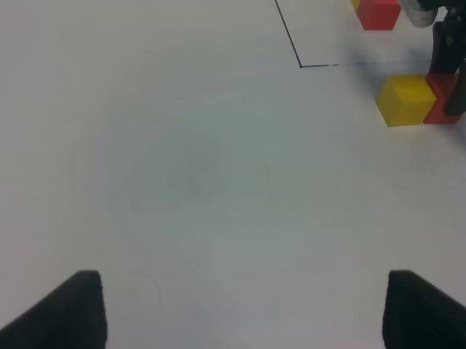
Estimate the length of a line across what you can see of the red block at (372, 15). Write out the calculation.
Real size ≈ 5.3 cm
Endpoints: (357, 15), (398, 15)
Size in pixels = 398 - 357 = 41 px
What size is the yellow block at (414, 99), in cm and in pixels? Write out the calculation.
Real size ≈ 6.3 cm
Endpoints: (377, 101), (435, 99)
Size in pixels = √((435 - 377)² + (101 - 99)²) = 58 px
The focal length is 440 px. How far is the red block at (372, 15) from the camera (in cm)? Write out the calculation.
Distance = focal length · real size / size in pixels = 440 · 5.3 / 41 = 56.9 cm
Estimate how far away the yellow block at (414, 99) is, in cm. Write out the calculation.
Distance = focal length · real size / size in pixels = 440 · 6.3 / 58 = 47.8 cm
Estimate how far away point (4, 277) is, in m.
0.35
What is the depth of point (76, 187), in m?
0.41
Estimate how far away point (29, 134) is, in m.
0.44
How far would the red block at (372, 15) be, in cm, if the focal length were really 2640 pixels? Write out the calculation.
Distance = focal length · real size / size in pixels = 2640 · 5.3 / 41 = 341.3 cm
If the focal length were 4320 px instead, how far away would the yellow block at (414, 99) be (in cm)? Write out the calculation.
Distance = focal length · real size / size in pixels = 4320 · 6.3 / 58 = 469.2 cm
